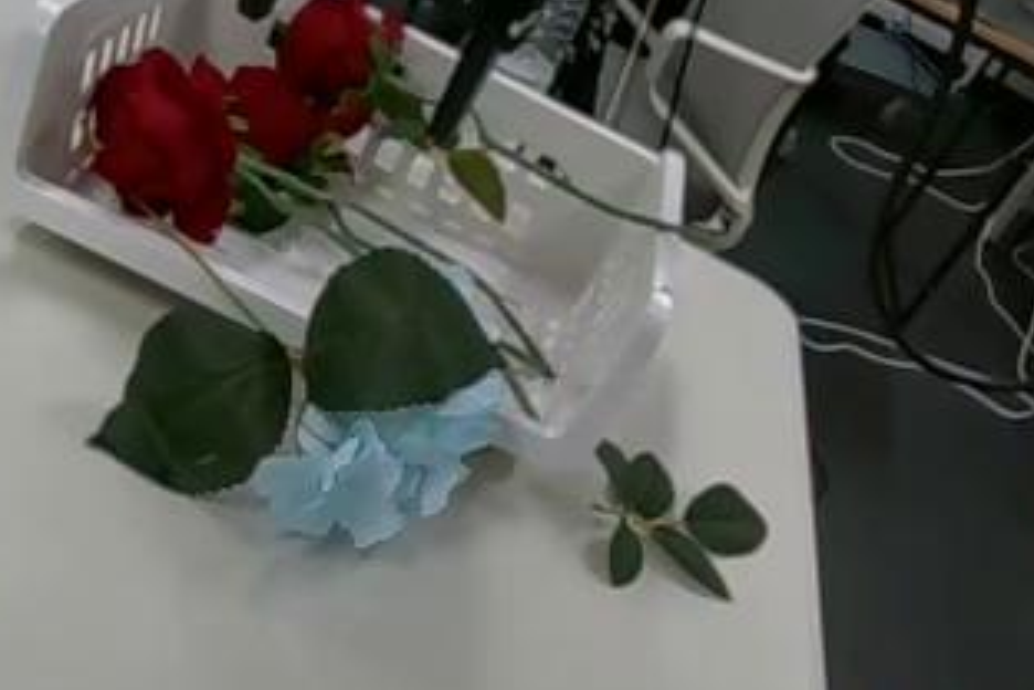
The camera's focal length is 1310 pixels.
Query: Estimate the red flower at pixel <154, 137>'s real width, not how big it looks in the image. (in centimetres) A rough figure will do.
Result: 7 centimeters
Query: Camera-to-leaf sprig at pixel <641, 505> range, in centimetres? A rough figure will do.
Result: 75 centimeters
